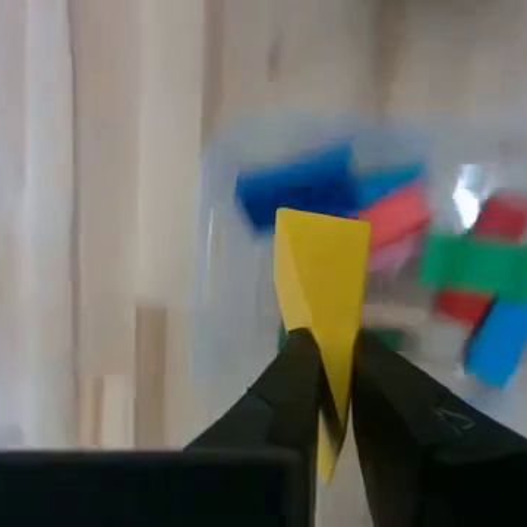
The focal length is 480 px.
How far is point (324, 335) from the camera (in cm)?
10.5
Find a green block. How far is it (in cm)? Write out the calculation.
Location: (472, 264)
Edge pixels: (483, 291), (490, 240)
Apparent size = √((490 - 483)² + (291 - 240)²) = 51 px
True size ≈ 2.9 cm
Depth = focal length × true size / apparent size = 480 × 2.9 / 51 = 27.3 cm
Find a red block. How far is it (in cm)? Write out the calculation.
Location: (397, 217)
Edge pixels: (385, 198), (405, 237)
Apparent size = √((405 - 385)² + (237 - 198)²) = 44 px
True size ≈ 2.5 cm
Depth = focal length × true size / apparent size = 480 × 2.5 / 44 = 27.3 cm
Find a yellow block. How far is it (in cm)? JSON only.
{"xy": [322, 242], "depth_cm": 12.1}
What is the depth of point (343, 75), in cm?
29.8
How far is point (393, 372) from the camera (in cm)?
8.2
